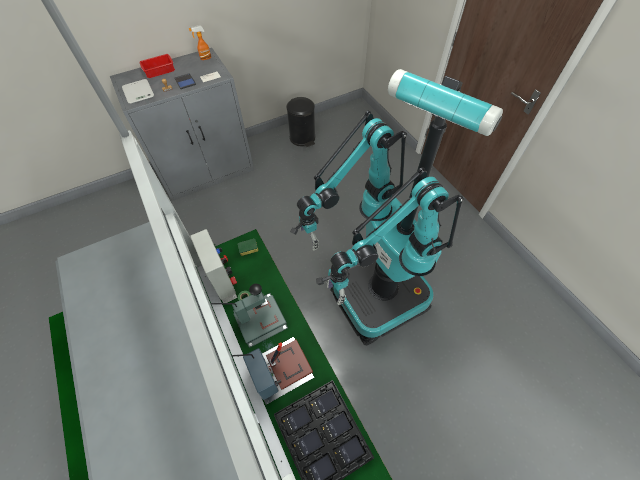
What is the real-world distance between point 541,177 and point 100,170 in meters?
3.33

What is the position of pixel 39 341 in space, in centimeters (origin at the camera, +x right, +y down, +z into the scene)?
(-186.9, 67.6, 240.2)

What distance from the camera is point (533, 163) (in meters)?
2.31

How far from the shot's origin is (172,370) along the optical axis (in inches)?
46.26

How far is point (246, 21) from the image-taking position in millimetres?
2697

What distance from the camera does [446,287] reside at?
258.8 centimetres

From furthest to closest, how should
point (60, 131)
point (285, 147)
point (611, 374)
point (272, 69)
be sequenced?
point (285, 147) > point (272, 69) > point (60, 131) > point (611, 374)

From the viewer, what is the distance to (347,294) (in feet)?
7.57

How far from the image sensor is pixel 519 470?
1.98m

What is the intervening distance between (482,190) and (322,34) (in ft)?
6.13

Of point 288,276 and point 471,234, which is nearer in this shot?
point 288,276

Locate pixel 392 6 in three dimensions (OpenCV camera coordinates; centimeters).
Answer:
(57.6, -185.7, 286.7)

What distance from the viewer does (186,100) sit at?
245.0cm

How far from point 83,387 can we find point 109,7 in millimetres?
2273

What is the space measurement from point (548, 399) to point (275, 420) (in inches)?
68.19

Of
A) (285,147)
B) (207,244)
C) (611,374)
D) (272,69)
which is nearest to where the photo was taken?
(207,244)

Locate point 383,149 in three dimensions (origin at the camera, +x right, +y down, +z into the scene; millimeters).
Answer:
(260, -370, 1475)

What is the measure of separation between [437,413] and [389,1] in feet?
9.92

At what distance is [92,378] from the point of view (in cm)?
116.4

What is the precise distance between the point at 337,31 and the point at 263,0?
0.74 meters

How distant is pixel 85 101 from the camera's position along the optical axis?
2571 mm

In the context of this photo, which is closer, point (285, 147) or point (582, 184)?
point (582, 184)
